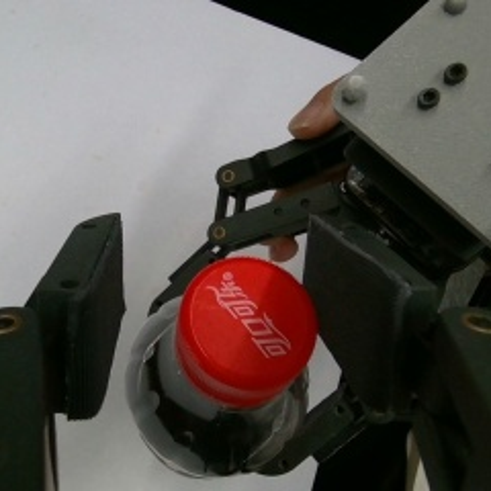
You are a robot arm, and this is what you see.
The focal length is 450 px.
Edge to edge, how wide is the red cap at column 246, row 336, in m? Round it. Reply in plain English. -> A grasp on the red cap at column 246, row 336 requires a jaw opening of about 0.03 meters.
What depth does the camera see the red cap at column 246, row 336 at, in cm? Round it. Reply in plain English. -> The camera is separated from the red cap at column 246, row 336 by 10 centimeters.
